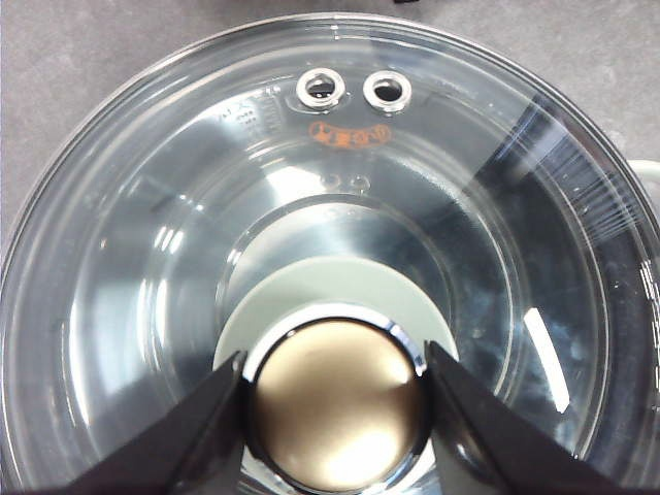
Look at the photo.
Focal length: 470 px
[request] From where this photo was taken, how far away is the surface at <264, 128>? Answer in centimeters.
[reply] Around 18.4 centimeters
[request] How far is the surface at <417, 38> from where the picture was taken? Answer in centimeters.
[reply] Around 16.8 centimeters
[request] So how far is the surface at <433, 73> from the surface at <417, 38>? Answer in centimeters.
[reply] Around 1.4 centimeters
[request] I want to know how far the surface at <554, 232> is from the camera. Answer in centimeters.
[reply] Around 18.1 centimeters
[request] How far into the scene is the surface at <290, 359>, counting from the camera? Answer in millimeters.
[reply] Around 95 millimeters
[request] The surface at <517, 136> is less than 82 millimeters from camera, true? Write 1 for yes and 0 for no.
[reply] 0
